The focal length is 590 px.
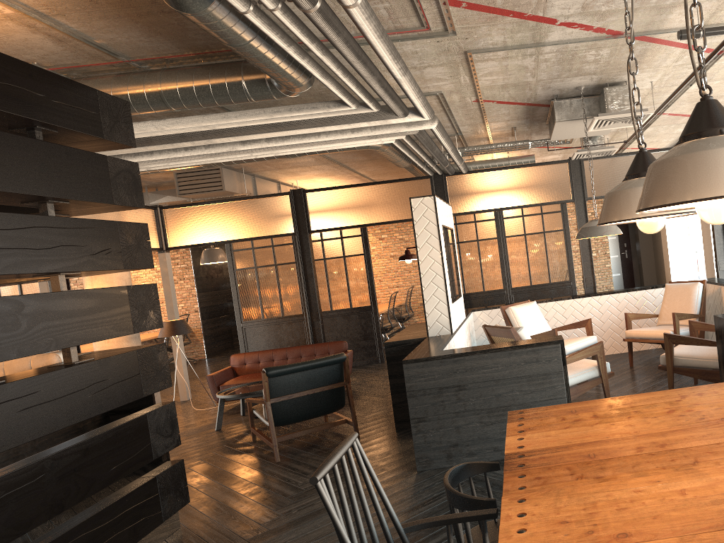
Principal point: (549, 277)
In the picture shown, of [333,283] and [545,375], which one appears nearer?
[545,375]

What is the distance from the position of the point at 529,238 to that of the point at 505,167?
150 cm

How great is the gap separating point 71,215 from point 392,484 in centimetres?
267

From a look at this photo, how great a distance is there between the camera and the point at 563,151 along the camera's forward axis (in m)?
10.00

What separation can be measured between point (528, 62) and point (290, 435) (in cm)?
387

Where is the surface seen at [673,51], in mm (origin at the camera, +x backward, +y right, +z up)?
(-5239, 1106, 2008)

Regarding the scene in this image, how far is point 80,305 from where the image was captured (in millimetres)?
3113

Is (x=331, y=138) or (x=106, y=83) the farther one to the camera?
(x=331, y=138)

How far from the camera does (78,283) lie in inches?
502

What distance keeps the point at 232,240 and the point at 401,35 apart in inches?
215

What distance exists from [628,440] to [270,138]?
4498 millimetres

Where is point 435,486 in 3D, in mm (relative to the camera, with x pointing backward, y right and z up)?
(-3960, -754, -1409)

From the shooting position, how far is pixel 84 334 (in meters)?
3.11

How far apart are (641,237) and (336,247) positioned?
8.02 meters

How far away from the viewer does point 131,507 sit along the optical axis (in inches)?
130

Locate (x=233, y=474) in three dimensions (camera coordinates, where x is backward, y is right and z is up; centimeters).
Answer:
(-474, -253, -159)

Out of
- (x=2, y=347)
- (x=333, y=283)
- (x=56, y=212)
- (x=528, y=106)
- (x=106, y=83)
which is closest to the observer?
(x=2, y=347)

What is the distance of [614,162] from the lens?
8.47m

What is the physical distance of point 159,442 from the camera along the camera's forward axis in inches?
142

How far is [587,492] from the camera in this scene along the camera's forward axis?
170 cm

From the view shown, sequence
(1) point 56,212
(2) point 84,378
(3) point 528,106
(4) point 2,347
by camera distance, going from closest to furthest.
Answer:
1. (4) point 2,347
2. (2) point 84,378
3. (1) point 56,212
4. (3) point 528,106

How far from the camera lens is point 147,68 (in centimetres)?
409

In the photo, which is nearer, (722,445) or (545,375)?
(722,445)
